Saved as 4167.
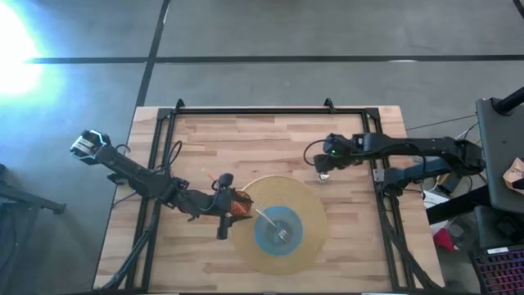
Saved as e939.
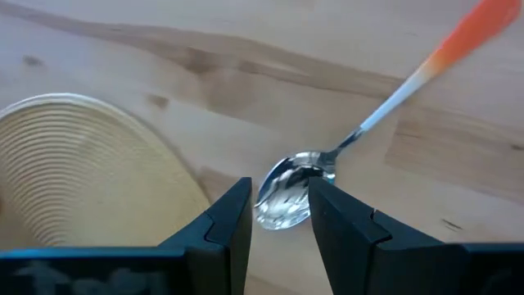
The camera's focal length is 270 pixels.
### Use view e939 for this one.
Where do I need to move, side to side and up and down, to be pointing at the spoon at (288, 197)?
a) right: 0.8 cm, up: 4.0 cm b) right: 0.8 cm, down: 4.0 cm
b)

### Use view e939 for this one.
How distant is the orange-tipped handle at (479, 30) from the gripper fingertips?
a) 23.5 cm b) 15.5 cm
b)

